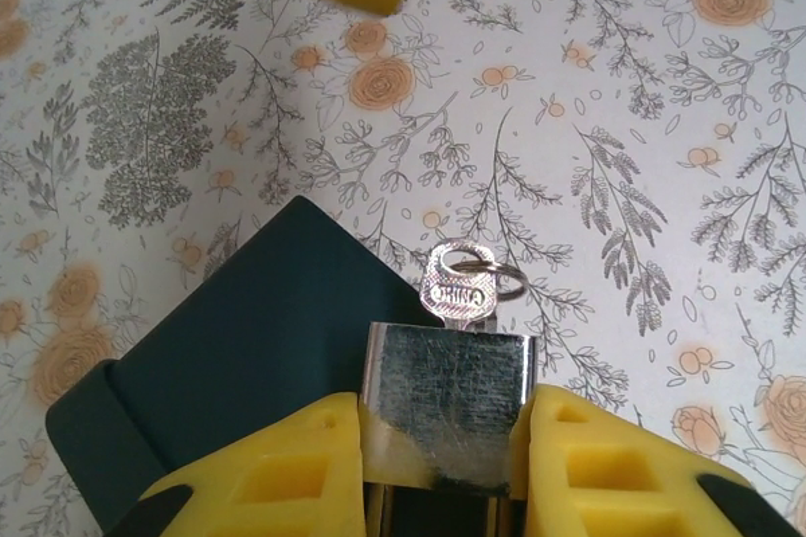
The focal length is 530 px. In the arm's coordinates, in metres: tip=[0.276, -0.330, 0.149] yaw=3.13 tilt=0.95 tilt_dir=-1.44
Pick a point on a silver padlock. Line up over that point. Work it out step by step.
Silver padlock: at (449, 394)
Going straight down, the gripper lands at: (443, 421)
Gap right in the image ~ 0.003 m
Gap up in the image ~ 0.003 m
Image right, in the arm's axes = (cos(yaw), sin(yaw)) = (cos(3.13), sin(3.13)) = (-1.000, 0.012)
Image up, in the arm's axes = (-sin(yaw), cos(yaw)) = (-0.012, -1.000)
Move = gap right * image right + gap up * image up = 0.003 * (-1.000, 0.012) + 0.003 * (-0.012, -1.000) = (-0.003, -0.003) m
New position = tip + move = (0.276, -0.330) + (-0.003, -0.003) = (0.273, -0.333) m
Distance to move = sqrt((-0.003)**2 + (-0.003)**2) = 0.004 m
Lined up before moving (within 0.02 m)? 0.004 < 0.02, so yes
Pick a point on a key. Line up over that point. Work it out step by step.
Key: at (456, 293)
Going straight down, the gripper lands at: (443, 421)
Gap right in the image ~ 0.005 m
Gap up in the image ~ 0.022 m
Image right, in the arm's axes = (cos(yaw), sin(yaw)) = (cos(3.13), sin(3.13)) = (-1.000, 0.012)
Image up, in the arm's axes = (-sin(yaw), cos(yaw)) = (-0.012, -1.000)
Move = gap right * image right + gap up * image up = 0.005 * (-1.000, 0.012) + 0.022 * (-0.012, -1.000) = (-0.005, -0.022) m
New position = tip + move = (0.276, -0.330) + (-0.005, -0.022) = (0.271, -0.352) m
Distance to move = sqrt((-0.005)**2 + (-0.022)**2) = 0.023 m
Lined up before moving (within 0.02 m)? 0.023 >= 0.02, so no
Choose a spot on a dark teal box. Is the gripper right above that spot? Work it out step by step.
Dark teal box: at (227, 357)
Going straight down, the gripper lands at: (443, 421)
Gap right in the image ~ -0.046 m
Gap up in the image ~ 0.014 m
Image right, in the arm's axes = (cos(yaw), sin(yaw)) = (cos(3.13), sin(3.13)) = (-1.000, 0.012)
Image up, in the arm's axes = (-sin(yaw), cos(yaw)) = (-0.012, -1.000)
Move = gap right * image right + gap up * image up = -0.046 * (-1.000, 0.012) + 0.014 * (-0.012, -1.000) = (0.046, -0.015) m
New position = tip + move = (0.276, -0.330) + (0.046, -0.015) = (0.322, -0.345) m
Distance to move = sqrt(0.046**2 + (-0.015)**2) = 0.048 m
Lined up (within 0.02 m)? 0.048 >= 0.02, so no
